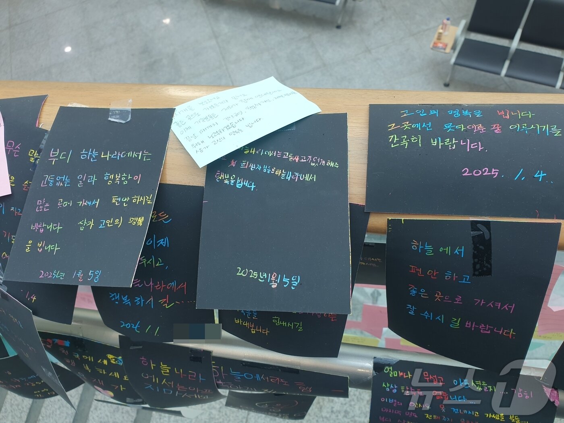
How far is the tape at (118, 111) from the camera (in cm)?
36.5
